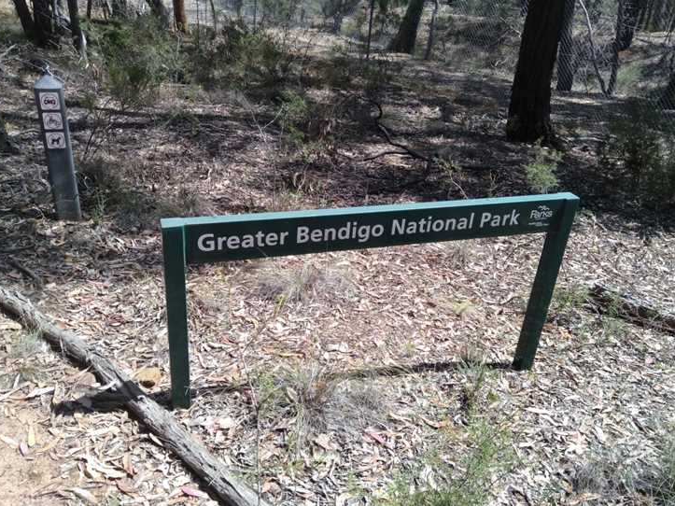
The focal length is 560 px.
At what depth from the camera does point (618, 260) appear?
4945mm

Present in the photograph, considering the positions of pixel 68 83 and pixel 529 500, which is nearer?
pixel 529 500

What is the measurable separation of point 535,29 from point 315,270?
4.75m

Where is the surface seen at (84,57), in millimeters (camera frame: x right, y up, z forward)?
(-3030, 2343, 6805)

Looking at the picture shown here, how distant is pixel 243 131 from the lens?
7.13m

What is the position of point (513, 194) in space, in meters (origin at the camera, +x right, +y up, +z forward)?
(1.82, 0.60, 5.78)

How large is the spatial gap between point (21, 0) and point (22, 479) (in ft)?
33.3

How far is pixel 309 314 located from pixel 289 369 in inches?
25.4

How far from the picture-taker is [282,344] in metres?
3.51

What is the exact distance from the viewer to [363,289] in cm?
417

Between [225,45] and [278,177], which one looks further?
[225,45]

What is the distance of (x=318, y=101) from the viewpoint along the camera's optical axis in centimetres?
869

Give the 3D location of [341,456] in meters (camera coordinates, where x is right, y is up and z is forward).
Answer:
(0.02, -0.99, 2.75)

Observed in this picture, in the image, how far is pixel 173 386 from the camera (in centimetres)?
283

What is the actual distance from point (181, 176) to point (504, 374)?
371 cm

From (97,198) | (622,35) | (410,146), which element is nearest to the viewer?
(97,198)

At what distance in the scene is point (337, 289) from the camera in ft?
13.4

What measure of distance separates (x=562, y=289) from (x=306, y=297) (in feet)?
6.51

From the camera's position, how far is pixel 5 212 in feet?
15.3

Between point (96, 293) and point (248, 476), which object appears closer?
point (248, 476)

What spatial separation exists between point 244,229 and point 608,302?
3.00 meters

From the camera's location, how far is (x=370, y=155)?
683 cm

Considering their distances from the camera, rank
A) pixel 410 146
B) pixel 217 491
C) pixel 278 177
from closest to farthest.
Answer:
1. pixel 217 491
2. pixel 278 177
3. pixel 410 146
